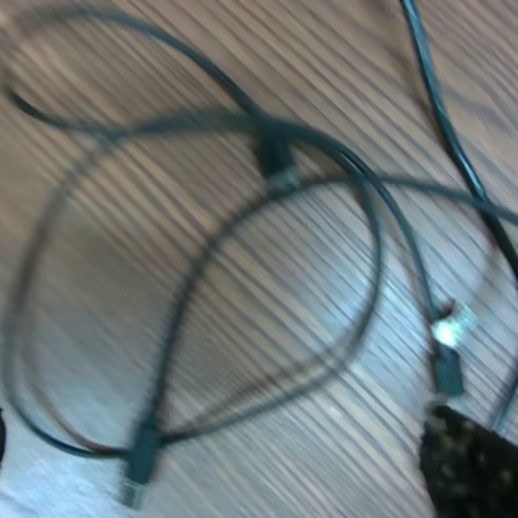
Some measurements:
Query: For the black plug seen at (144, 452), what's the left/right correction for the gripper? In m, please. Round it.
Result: 0.03m left
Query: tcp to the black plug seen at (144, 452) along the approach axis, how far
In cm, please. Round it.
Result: 9cm
